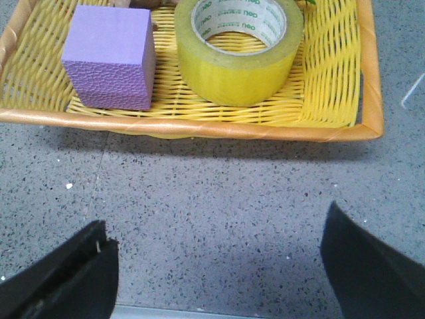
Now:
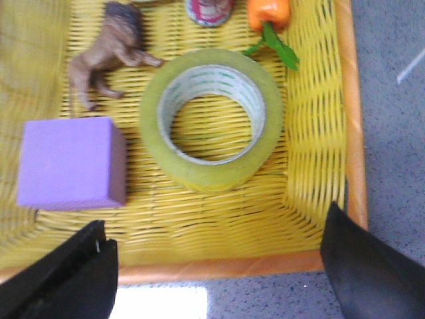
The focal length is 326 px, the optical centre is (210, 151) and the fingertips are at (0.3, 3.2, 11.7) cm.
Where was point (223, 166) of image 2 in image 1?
[248, 57]
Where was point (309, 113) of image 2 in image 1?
[325, 41]
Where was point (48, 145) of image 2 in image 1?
[93, 22]
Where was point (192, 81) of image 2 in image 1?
[221, 6]
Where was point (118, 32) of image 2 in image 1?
out of view
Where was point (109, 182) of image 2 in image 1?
[143, 55]
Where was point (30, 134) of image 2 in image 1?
[79, 14]
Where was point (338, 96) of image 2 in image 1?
[352, 17]
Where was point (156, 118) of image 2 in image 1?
[190, 19]
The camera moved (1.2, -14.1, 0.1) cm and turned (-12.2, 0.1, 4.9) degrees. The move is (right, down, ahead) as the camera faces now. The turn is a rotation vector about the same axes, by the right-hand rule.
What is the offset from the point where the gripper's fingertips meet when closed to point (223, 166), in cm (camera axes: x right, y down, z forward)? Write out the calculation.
In image 1: (248, 57)
Lens distortion: small
Without the rotation = (248, 57) rotated by (12.2, -0.1, -4.9) degrees = (239, -28)
Shift in y = -28 - 166 = -194 px
Pixels from centre = -28 - 151 = -179 px
Depth = (focal length × move down - pixels from centre × move ahead) / shift = (326 × (-14.1) - (-179) × 0.1) / (-194) = (-4596.6 - (-17.9)) / (-194) = -4578.7 / (-194) = 23.6 cm
Right of the camera = (x - centre x) × depth / focal length = (223 - 210) × 23.6 / 326 = 0.9 cm
Down from the camera = (y - centre y) × depth / focal length = (166 - 151) × 23.6 / 326 = 1.1 cm
Offset = (right, down, depth) - fingertips = (0.9, 1.1, 23.6) - (0.3, 3.2, 11.7) = (0.6, -2.1, 11.9) cm
Between the fingers? no
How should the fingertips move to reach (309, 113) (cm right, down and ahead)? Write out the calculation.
In image 1: (325, 41)
Lens distortion: small
Without the rotation = (325, 41) rotated by (12.2, -0.1, -4.9) degrees = (323, -54)
Shift in y = -54 - 113 = -167 px
Pixels from centre = -54 - 151 = -205 px
Depth = (focal length × move down - pixels from centre × move ahead) / shift = (326 × (-14.1) - (-205) × 0.1) / (-167) = (-4596.6 - (-20.5)) / (-167) = -4576.1 / (-167) = 27.4 cm
Right of the camera = (x - centre x) × depth / focal length = (309 - 210) × 27.4 / 326 = 8.3 cm
Down from the camera = (y - centre y) × depth / focal length = (113 - 151) × 27.4 / 326 = -3.2 cm
Offset = (right, down, depth) - fingertips = (8.3, -3.2, 27.4) - (0.3, 3.2, 11.7) = (8.0, -6.4, 15.7) cm
Between the fingers? no
